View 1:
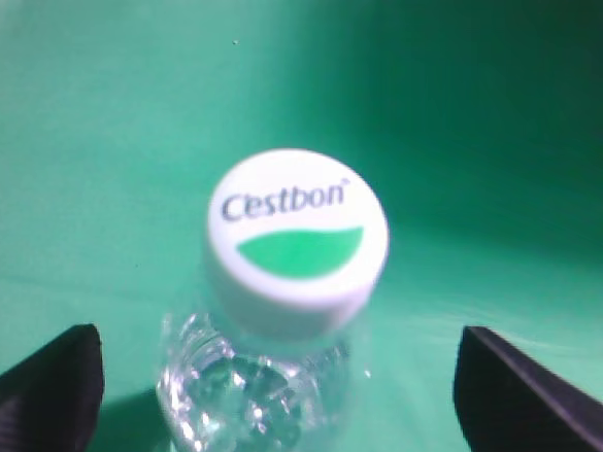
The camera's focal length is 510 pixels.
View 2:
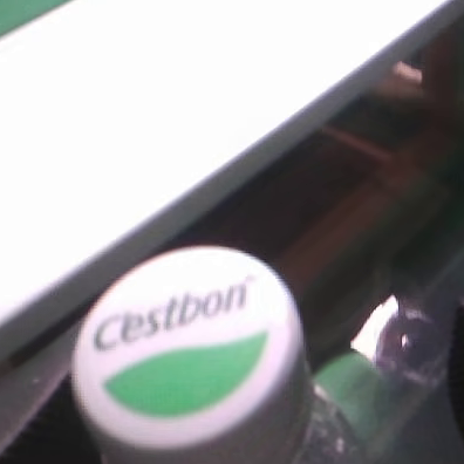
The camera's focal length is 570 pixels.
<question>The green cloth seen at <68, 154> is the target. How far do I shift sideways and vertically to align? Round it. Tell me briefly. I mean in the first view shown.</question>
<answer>Slide 0.13 meters left and 0.00 meters up.</answer>
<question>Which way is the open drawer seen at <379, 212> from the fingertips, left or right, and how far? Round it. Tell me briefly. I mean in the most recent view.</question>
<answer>Approximately 0.05 meters right.</answer>
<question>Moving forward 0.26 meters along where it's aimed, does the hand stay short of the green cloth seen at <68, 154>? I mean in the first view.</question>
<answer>no</answer>
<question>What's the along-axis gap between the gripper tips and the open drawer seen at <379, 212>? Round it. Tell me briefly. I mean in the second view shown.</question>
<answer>It's 0.20 meters.</answer>
